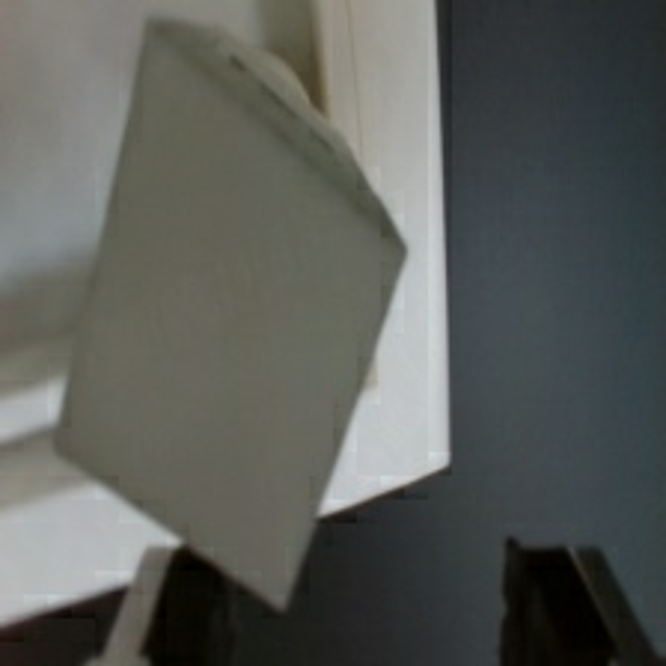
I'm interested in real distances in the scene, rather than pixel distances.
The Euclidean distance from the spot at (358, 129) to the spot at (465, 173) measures 5.1 centimeters.
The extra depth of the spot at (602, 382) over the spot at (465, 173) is 2.3 centimeters.
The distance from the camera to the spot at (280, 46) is 13.2 centimeters.
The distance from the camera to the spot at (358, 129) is 11.4 centimeters.
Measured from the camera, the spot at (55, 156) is 13.1 centimeters away.
